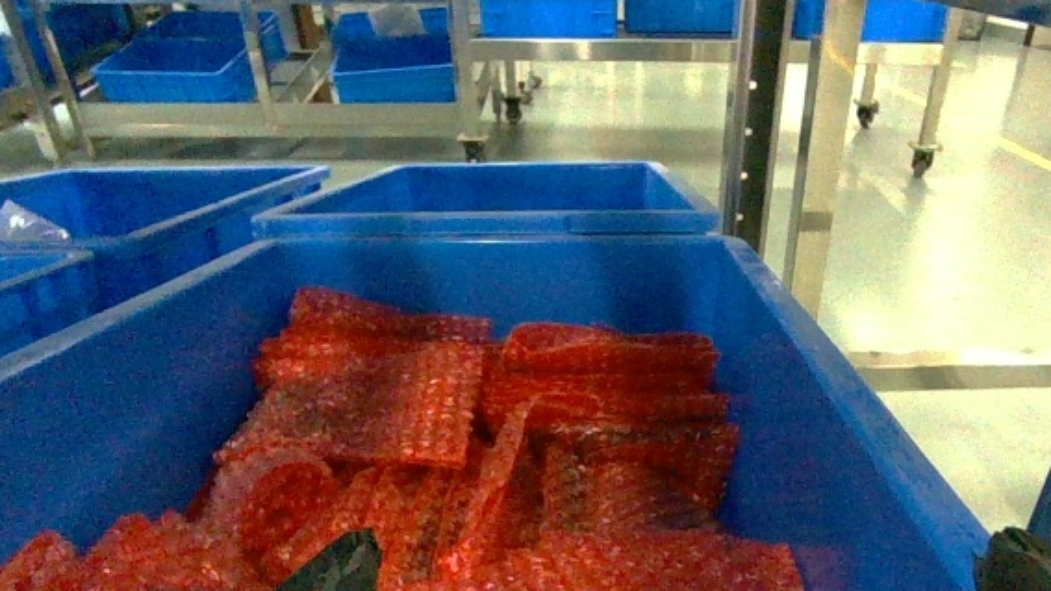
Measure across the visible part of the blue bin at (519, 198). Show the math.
Physical size: about 34.9 cm
Opposite edges: (295, 201), (701, 196)
Apparent size = sqrt((701 - 295)^2 + (201 - 196)^2) = 406 px
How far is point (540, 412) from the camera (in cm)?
42.7
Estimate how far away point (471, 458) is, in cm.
40.9
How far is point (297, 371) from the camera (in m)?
0.47
